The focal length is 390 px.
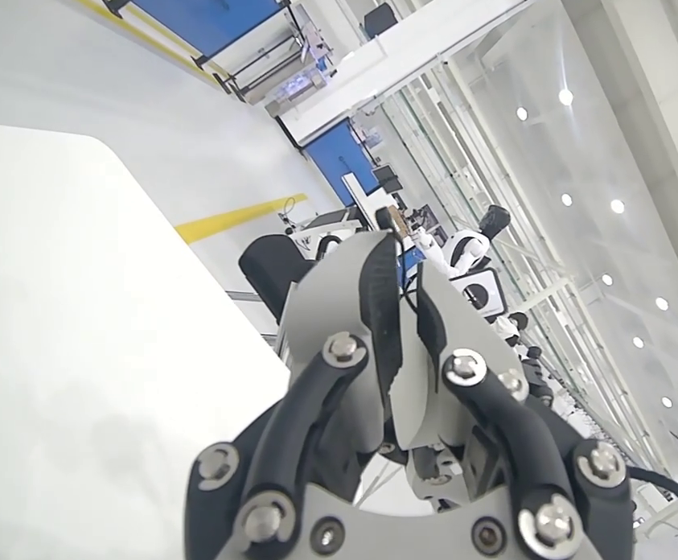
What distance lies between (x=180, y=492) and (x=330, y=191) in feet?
18.703

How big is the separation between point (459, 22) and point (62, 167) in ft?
14.290

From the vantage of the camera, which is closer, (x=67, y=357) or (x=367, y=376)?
(x=367, y=376)

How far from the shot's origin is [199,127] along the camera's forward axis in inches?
123.49

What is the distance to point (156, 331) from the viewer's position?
41.3cm

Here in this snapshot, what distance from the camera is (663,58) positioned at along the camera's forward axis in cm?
262.3

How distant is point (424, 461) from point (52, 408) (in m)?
0.255

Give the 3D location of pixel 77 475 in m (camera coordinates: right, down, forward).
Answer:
(-0.166, 0.124, 0.271)

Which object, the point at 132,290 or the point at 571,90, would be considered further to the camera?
the point at 571,90

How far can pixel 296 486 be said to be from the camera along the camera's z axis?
0.067 metres

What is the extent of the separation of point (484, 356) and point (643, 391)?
23.210ft

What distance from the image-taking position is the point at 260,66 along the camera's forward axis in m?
4.474

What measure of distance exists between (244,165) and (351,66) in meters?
1.733

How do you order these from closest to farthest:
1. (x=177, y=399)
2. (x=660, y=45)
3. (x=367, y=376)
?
(x=367, y=376) < (x=177, y=399) < (x=660, y=45)

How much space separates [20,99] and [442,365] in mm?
2079

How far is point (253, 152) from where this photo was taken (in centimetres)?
403.0

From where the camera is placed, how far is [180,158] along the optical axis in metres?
2.558

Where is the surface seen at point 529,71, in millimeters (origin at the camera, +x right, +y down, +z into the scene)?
(2362, -2641, 4374)

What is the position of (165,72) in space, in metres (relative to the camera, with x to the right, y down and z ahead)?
(-1.328, -1.585, 3.087)

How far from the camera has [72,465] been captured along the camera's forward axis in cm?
27.3

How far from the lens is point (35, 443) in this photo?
262mm

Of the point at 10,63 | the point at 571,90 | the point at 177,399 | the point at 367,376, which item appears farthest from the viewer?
the point at 571,90

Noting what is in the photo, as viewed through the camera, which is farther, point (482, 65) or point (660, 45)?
point (482, 65)
